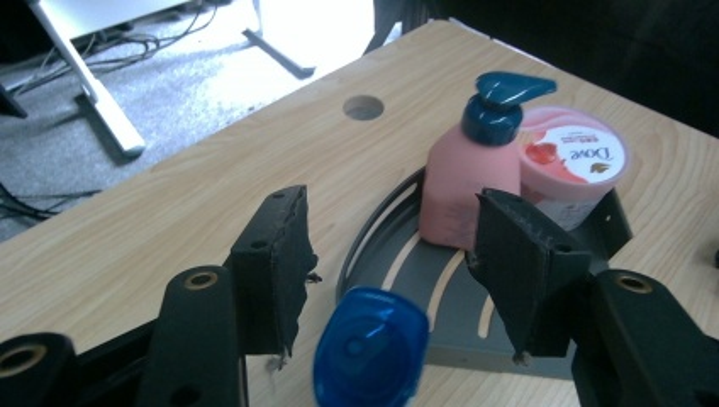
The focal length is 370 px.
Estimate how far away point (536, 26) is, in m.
1.274
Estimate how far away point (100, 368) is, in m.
0.060
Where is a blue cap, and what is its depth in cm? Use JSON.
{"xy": [370, 348], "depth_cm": 11.2}
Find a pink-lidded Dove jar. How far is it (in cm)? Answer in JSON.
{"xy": [574, 156], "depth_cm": 29.3}
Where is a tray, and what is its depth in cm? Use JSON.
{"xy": [458, 334], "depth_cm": 27.6}
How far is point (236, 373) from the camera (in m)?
0.050
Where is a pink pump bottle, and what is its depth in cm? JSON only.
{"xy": [465, 185], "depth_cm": 26.1}
